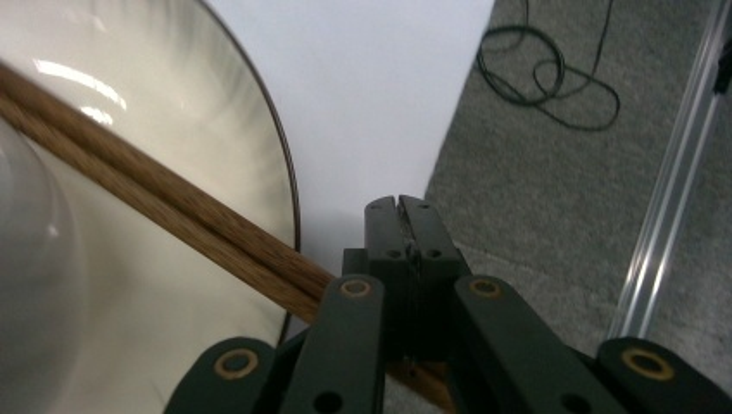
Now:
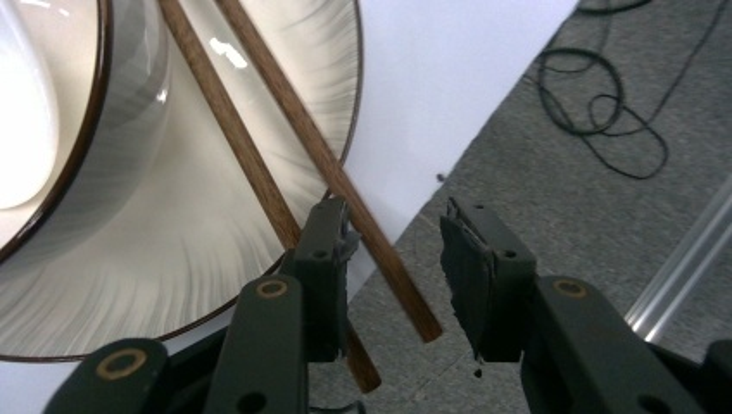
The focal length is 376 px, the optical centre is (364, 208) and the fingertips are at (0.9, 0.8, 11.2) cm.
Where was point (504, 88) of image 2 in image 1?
[452, 102]
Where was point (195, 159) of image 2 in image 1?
[150, 283]
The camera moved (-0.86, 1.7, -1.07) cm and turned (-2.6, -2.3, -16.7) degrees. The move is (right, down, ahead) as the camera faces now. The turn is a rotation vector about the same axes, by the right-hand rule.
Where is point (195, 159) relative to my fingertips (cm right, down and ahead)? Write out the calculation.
Match in image 1: (150, 283)
Lens distortion: small
With the camera's turn undone = (150, 283) rotated by (2.6, 2.3, 16.7) degrees = (161, 204)
Disparity in y = 204 − 159 = 45 px
Pixels from centre = 204 − 208 = -4 px
Depth = (focal length × move down − pixels from centre × move ahead) / disparity = (376 × 1.7 − (-4) × (-1.07)) / 45 = (639.2 − 4.28) / 45 = 634.92 / 45 = 14.1 cm
Right of the camera = (x − centre x) × depth / focal length = (195 − 364) × 14.1 / 376 = -6.3 cm
Down from the camera = (y − centre y) × depth / focal length = (159 − 208) × 14.1 / 376 = -1.8 cm
Offset = (right, down, depth) − fingertips = (-6.3, -1.8, 14.1) − (0.9, 0.8, 11.2) = (-7.2, -2.6, 2.9) cm
If I closed now, would that point be between the fingertips? no
